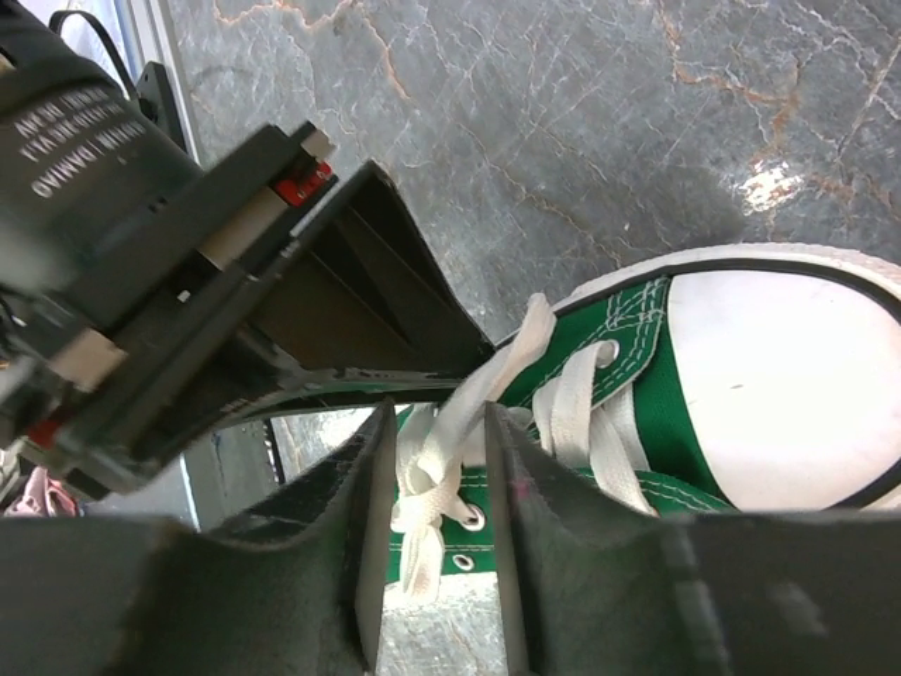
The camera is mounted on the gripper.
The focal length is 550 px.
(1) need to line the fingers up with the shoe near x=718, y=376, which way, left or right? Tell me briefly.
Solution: From what I can see, right.
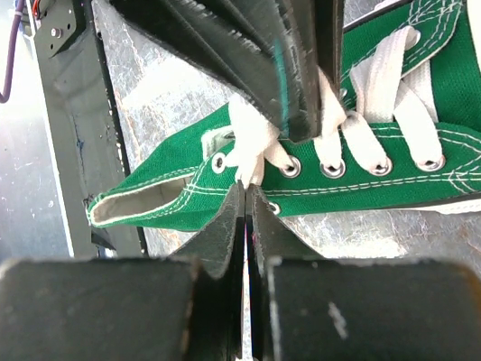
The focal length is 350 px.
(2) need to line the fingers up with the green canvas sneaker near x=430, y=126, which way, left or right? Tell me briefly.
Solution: From what I can see, right.
